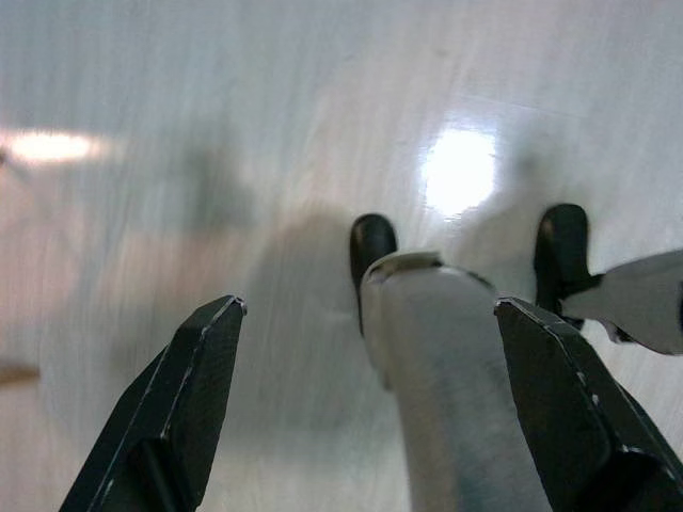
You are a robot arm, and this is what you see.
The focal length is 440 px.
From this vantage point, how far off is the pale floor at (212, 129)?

0.596 metres

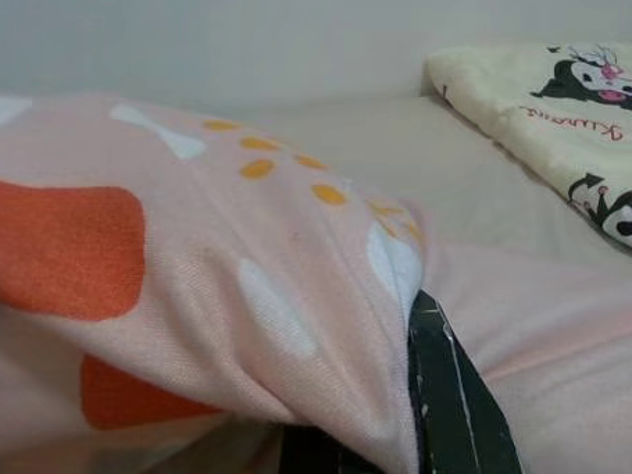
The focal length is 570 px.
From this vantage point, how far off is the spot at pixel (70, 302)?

0.071 metres

